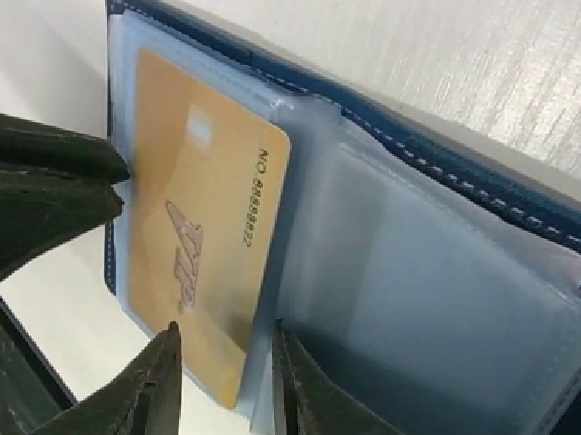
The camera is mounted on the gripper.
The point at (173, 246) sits 16.3 cm from the camera.
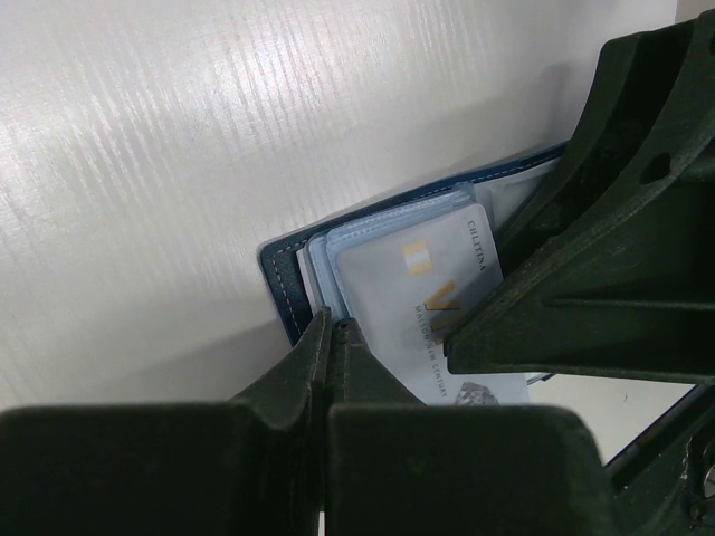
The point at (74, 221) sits 11.6 cm from the camera.
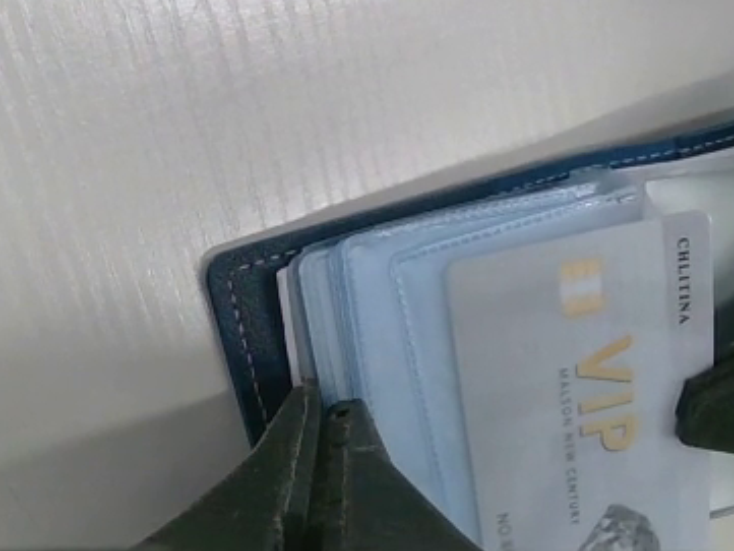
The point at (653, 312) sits 16.0 cm from the camera.
